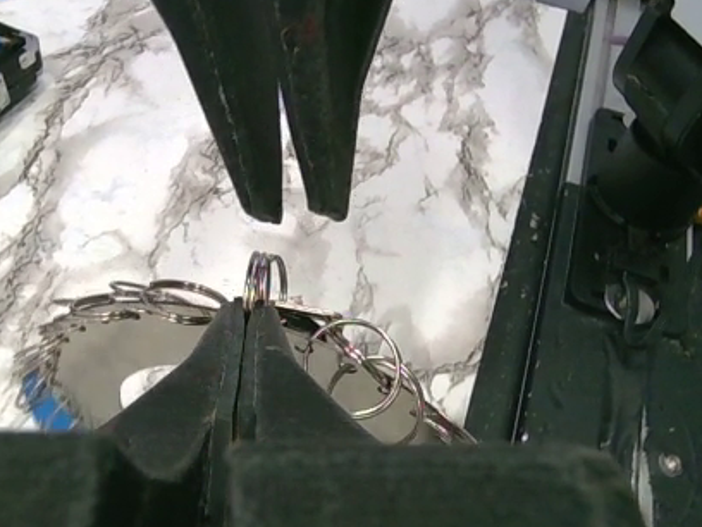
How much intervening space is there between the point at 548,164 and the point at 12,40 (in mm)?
388

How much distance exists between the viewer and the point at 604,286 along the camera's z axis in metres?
0.435

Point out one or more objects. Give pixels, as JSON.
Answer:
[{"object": "blue tag", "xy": [43, 400]}, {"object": "keyring", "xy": [362, 367]}]

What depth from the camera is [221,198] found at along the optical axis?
429mm

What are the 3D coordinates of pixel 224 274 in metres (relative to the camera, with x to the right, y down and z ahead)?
(-0.075, 0.007, 0.393)

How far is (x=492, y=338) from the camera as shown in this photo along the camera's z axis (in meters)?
0.410

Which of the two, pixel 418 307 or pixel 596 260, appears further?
pixel 596 260

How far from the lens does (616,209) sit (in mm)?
463

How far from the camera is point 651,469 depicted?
14.49 inches

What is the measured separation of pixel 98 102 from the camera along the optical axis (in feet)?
1.516

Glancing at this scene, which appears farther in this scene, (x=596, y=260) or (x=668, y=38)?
(x=596, y=260)

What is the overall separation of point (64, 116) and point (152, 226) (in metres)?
0.119

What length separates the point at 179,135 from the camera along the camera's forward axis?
456mm

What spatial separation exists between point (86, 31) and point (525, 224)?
1.192 feet

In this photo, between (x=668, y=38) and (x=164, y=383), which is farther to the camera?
(x=668, y=38)

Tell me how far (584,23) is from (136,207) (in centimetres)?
45.7

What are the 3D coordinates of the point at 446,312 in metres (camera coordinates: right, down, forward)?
(0.055, 0.029, 0.407)

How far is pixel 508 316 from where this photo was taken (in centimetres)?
42.2
